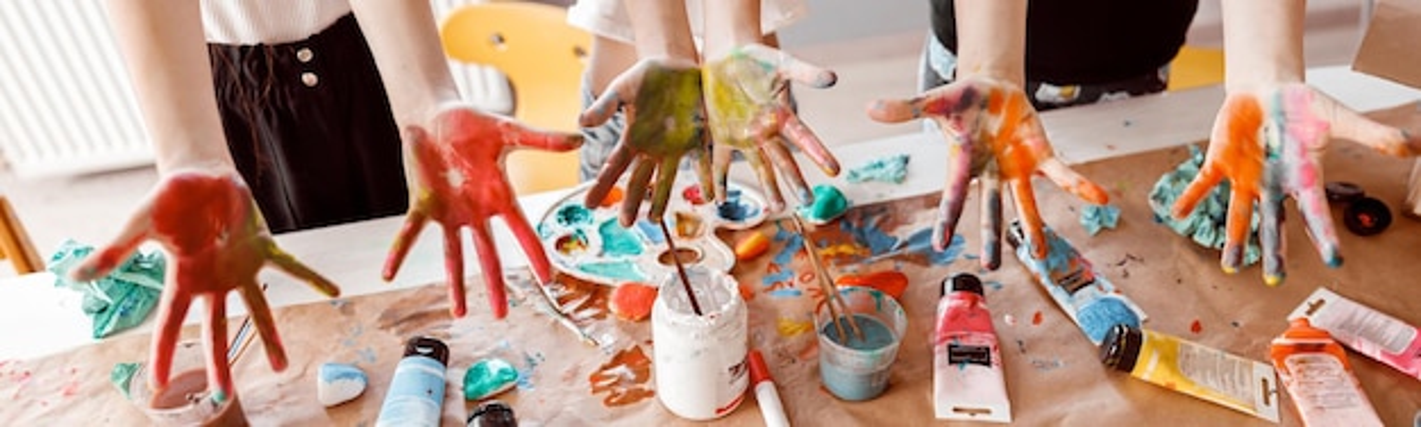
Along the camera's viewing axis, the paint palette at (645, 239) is 55.2 in out.
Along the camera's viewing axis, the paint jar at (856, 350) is 47.2 in out.
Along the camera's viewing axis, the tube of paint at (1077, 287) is 51.8 in out.
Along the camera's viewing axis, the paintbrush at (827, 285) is 48.9 in out.
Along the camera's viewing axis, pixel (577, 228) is 56.2 in out.
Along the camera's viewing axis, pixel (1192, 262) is 53.6 in out.
